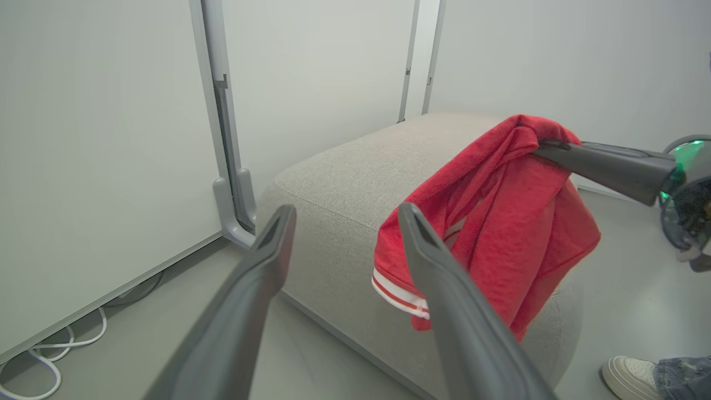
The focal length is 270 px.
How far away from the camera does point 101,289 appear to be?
1.860 feet

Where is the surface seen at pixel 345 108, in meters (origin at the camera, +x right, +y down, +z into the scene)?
(-0.043, -0.352, 1.129)

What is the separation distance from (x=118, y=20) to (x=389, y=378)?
0.849 metres

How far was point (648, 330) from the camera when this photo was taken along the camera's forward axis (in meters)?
0.643

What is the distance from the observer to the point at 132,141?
21.40 inches

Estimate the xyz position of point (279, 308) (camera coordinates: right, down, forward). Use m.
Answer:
(-0.191, 0.289, 0.667)

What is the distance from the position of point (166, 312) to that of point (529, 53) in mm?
1578

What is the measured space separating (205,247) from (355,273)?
0.644 meters

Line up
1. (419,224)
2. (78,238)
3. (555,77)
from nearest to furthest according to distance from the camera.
(419,224)
(78,238)
(555,77)

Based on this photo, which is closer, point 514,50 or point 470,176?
point 470,176

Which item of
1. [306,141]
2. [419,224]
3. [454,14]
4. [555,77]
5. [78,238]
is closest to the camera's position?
[419,224]

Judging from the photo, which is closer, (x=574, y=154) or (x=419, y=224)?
(x=419, y=224)

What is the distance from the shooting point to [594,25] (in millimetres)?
983

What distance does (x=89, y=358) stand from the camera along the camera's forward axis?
52.7cm

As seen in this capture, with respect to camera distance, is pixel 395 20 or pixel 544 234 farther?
pixel 395 20

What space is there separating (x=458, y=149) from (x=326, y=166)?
0.311 m

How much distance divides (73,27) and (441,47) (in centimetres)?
137.7

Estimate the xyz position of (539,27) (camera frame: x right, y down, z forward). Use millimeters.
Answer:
(752, -680, 1084)

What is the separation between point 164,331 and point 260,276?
724 millimetres

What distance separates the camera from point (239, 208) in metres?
0.844

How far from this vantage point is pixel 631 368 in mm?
493

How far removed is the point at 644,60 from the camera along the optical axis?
36.88 inches

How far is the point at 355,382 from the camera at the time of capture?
1.740 feet
